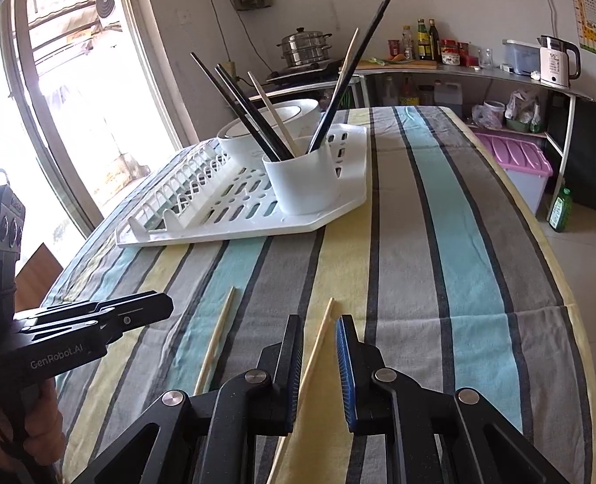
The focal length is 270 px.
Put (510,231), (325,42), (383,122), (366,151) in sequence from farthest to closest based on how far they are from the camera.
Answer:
1. (325,42)
2. (383,122)
3. (366,151)
4. (510,231)

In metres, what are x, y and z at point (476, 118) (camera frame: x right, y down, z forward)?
(0.940, -0.687, 1.111)

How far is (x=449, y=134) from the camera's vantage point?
0.370m

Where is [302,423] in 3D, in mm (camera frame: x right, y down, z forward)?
(1, 108, 135)

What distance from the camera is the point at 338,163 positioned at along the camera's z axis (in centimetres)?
34.8

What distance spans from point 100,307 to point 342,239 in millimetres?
211

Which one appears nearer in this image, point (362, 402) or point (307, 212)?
point (362, 402)

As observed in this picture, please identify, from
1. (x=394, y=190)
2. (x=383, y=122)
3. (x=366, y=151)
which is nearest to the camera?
(x=394, y=190)

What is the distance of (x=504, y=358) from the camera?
0.403 feet

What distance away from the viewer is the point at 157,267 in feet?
0.970

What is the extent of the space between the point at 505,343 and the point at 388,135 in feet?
1.212

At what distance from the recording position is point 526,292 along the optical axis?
0.148 m

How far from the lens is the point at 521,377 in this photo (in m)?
0.108

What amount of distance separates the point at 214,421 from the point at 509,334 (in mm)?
181

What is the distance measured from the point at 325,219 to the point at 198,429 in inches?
8.12

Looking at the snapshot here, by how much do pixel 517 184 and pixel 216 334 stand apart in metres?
1.354

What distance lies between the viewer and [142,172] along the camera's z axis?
10.176ft

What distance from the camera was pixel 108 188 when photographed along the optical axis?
3.065m

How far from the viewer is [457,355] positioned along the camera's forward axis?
0.138m

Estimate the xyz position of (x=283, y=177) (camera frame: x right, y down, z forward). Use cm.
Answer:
(-1.3, -6.0, 24.8)

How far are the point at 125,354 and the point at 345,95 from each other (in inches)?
51.67

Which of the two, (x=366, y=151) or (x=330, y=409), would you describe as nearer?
(x=330, y=409)

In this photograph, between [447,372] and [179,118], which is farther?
[179,118]
